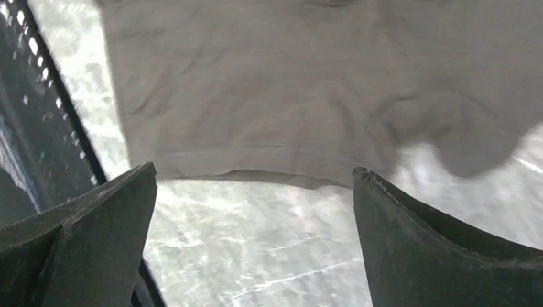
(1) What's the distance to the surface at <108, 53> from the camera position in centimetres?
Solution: 26.0 cm
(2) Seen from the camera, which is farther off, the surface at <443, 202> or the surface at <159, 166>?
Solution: the surface at <159, 166>
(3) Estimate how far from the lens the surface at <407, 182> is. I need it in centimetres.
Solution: 23.3 cm
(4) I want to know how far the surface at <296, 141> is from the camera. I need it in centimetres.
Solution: 24.3 cm
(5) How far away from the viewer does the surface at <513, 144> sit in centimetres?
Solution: 21.1 cm
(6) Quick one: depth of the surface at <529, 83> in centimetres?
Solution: 20.0 cm
